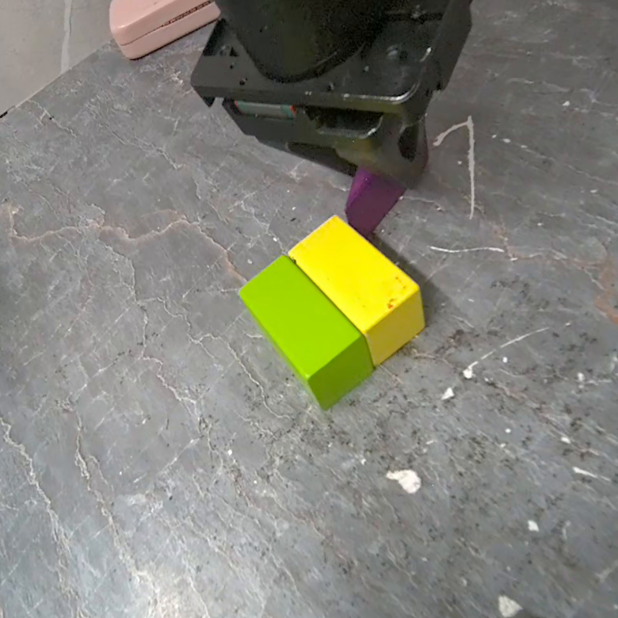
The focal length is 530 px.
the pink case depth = 0.442 m.
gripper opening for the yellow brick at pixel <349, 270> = 0.029 m.
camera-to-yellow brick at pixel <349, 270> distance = 0.235 m.
